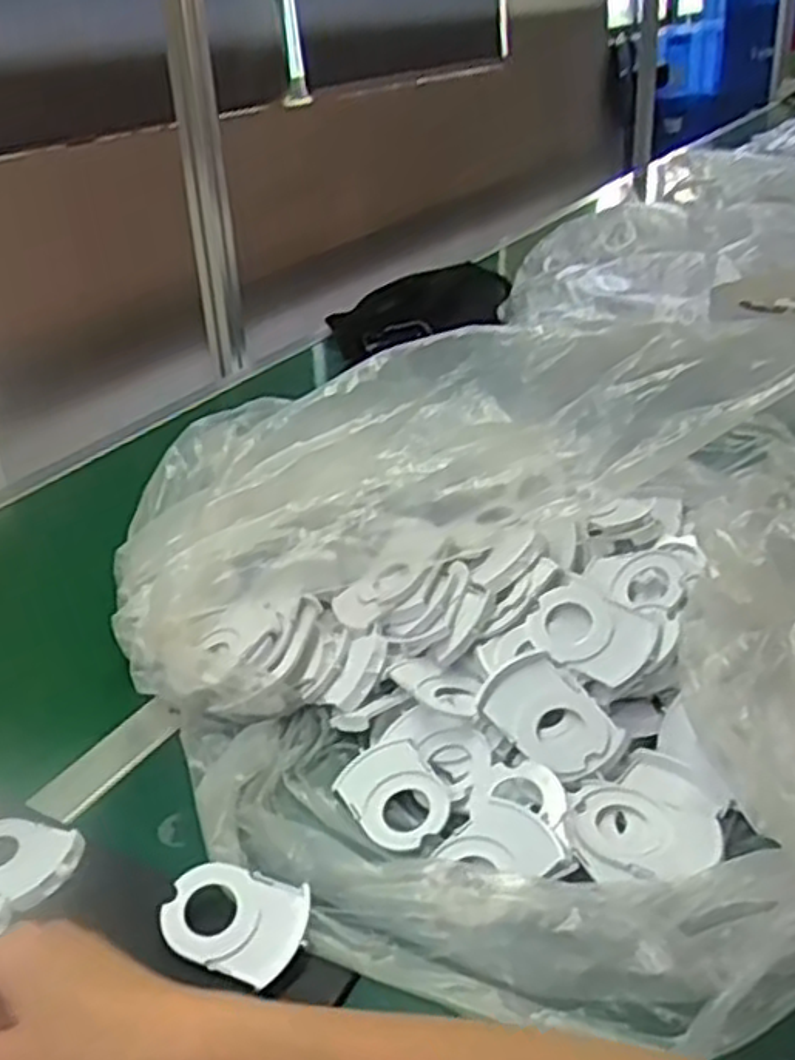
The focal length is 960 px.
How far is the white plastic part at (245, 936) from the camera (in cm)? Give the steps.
Opposite edges: (173, 883), (303, 940)
Actual span ≈ 7.6 cm
Span in the image = √((303 − 173)² + (940 − 883)²) = 142 px
Depth = focal length × actual span / span in the image = 960 × 7.6 / 142 = 51.4 cm
